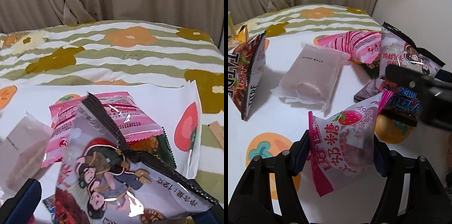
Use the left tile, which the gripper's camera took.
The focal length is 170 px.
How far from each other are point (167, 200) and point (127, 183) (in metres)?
0.022

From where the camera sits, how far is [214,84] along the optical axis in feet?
1.679

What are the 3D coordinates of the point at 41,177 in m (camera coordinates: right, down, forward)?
(-0.081, 0.073, 0.168)

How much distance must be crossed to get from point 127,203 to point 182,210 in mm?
27

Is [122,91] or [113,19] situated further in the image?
[113,19]

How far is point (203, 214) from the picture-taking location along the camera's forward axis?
0.218 feet

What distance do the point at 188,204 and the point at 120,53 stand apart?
73.3 centimetres

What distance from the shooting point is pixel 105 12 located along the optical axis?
1.117 meters

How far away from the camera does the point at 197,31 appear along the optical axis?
0.872 metres

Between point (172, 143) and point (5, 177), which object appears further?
point (172, 143)

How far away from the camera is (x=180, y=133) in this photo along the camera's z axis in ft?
0.626

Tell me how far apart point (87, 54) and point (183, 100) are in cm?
61.0

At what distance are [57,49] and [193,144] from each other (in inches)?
34.22

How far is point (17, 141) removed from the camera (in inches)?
6.77

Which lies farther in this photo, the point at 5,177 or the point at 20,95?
the point at 20,95

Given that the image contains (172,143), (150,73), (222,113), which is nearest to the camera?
(172,143)

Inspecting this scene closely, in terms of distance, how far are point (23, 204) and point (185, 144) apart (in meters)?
0.166

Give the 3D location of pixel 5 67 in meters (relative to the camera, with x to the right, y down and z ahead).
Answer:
(-0.611, -0.279, 0.809)

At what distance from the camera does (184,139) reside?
17.8 cm

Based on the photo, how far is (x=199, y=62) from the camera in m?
0.621

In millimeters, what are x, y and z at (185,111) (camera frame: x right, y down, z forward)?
(97, -3, 208)

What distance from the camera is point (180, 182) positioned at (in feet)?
0.235

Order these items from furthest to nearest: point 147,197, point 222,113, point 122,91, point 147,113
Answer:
1. point 222,113
2. point 122,91
3. point 147,113
4. point 147,197
